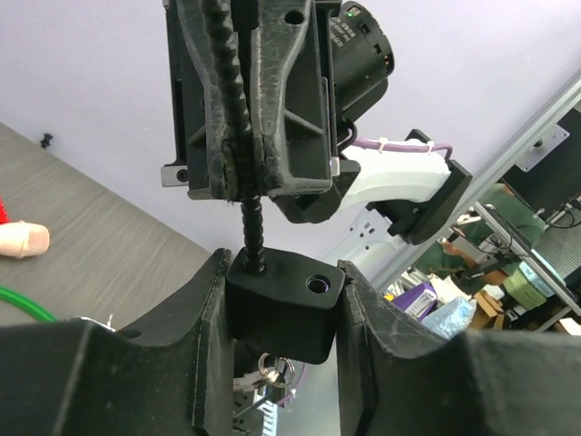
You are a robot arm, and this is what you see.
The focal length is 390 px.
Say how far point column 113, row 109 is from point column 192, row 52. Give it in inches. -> 28.2 inches.
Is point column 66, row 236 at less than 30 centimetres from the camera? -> No.
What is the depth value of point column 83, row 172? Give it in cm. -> 81.5 centimetres.
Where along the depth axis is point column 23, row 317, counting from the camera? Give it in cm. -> 48.6 centimetres.
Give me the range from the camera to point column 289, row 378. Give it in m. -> 0.669 metres.
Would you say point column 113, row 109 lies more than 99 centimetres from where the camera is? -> No.
